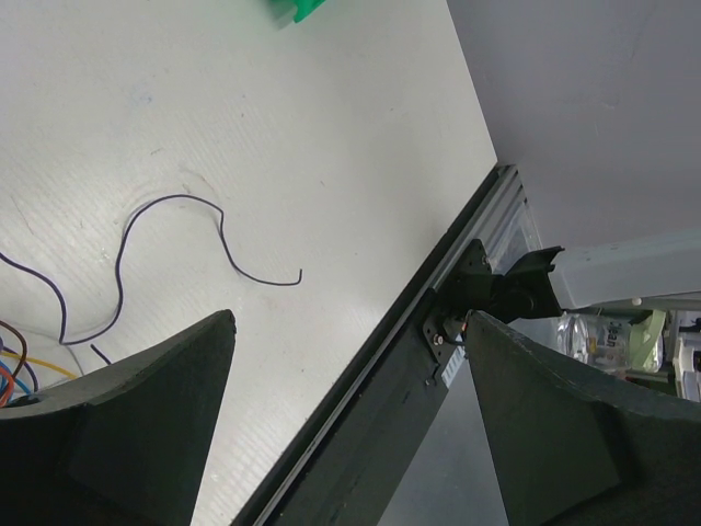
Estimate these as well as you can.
Point (67, 236) vs point (427, 129): is the first one nearer the camera?
(a) No
(b) Yes

b

What's the camera depth reading for point (58, 331)?
(a) 0.096 meters
(b) 0.158 meters
(c) 0.263 meters
(d) 0.058 meters

c

Is point (141, 356) nearer to the point the photo was taken from than point (259, 114)?
(a) Yes
(b) No

a

Would you say point (76, 73) or point (410, 174) is farther from the camera?
(a) point (76, 73)
(b) point (410, 174)

b

How far is point (76, 73) away from point (141, 356)?
(a) 0.461 meters
(b) 0.819 meters
(c) 0.146 meters
(d) 0.259 meters

d

